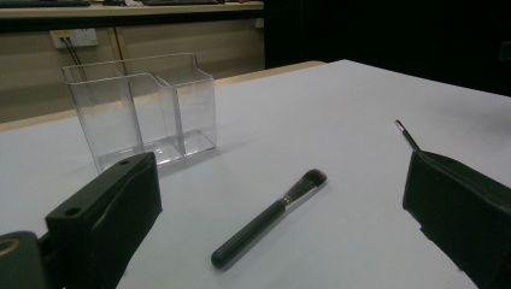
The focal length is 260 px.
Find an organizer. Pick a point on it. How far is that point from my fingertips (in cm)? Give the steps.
Where the fingertips would meet: at (279, 159), depth ≈ 11.2 cm
Organizer: at (144, 98), depth ≈ 23.4 cm
Forward = object depth - fingertip depth = 23.4 - 11.2 = 12.2 cm
Right of the fingertips ≈ -11.0 cm
Down from the fingertips ≈ -4.8 cm
Straight-line distance = √(forward² + right² + down²) = √(12.2² + (-11.0)² + (-4.8)²) = 17.1 cm
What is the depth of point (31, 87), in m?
1.14
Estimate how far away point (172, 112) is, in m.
0.26
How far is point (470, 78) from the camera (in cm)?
84.9
